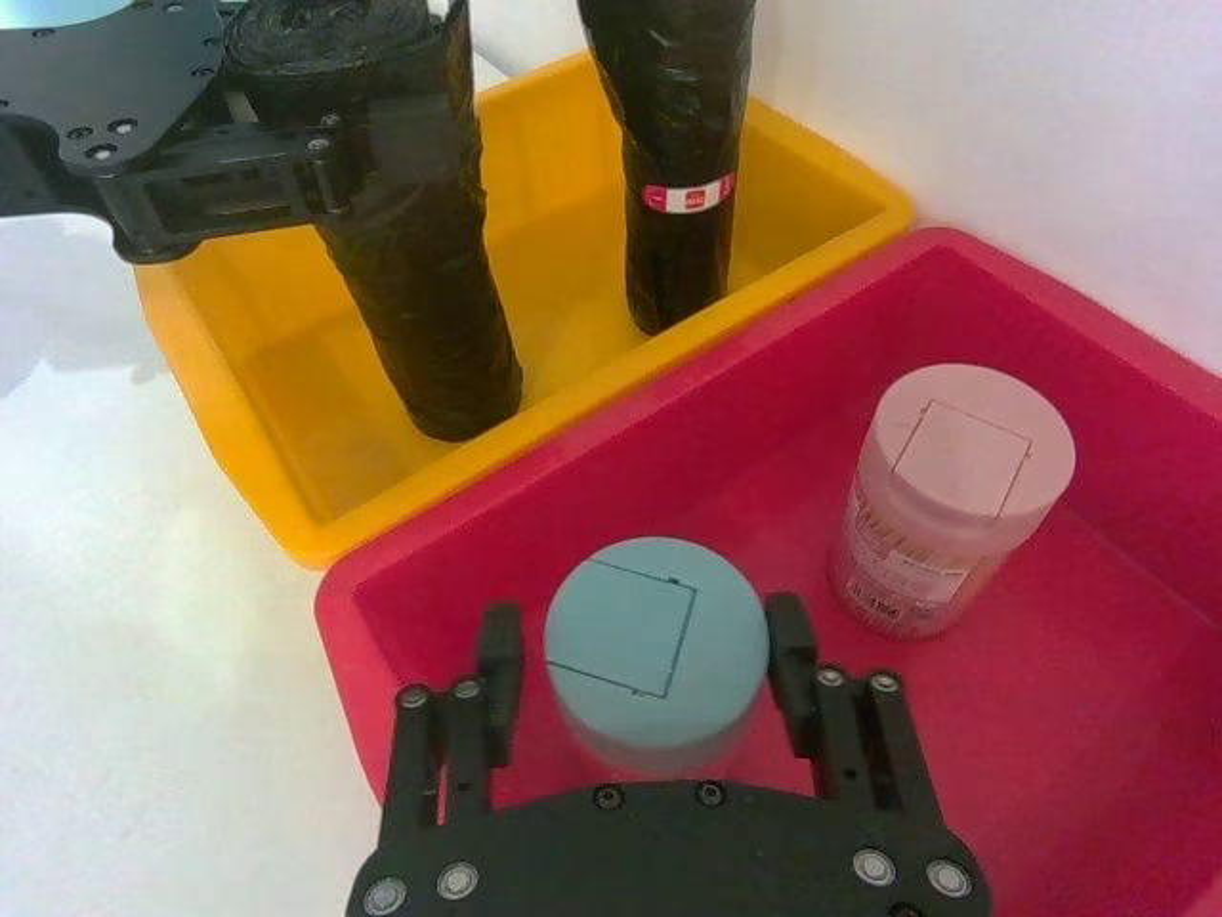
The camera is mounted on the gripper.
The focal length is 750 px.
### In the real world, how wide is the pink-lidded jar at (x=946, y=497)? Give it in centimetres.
4.7 centimetres

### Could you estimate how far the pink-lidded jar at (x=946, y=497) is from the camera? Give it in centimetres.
18.1 centimetres

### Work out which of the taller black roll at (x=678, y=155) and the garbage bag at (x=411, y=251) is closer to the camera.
the garbage bag

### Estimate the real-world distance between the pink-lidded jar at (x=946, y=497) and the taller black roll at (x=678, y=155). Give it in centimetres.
14.2 centimetres

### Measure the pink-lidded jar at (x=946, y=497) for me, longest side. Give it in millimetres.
85 millimetres

